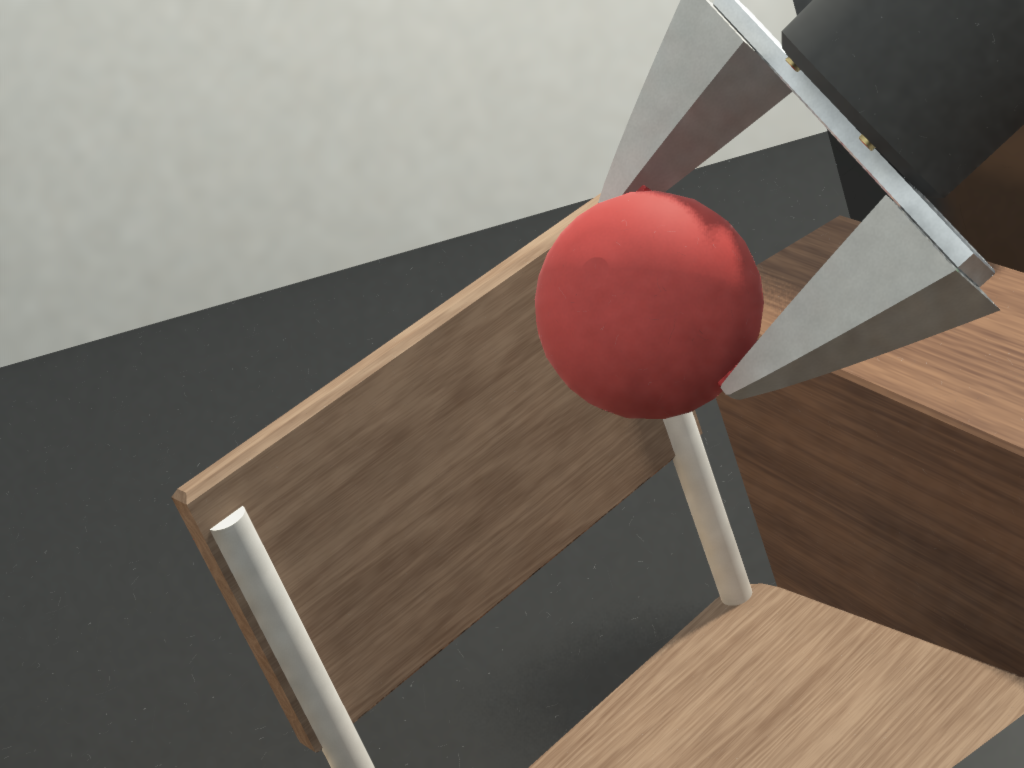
**Tell me how far into the scene point 525,153 sits, measured from the camera.
A. 3.5 meters
B. 2.0 meters**
A

**Is point 710,407 farther from the camera than point 627,91?
A. Yes
B. No**
B

**In this picture, how far from the camera is point 897,564?
A. 2.1 meters
B. 1.5 meters
C. 1.1 meters**
B

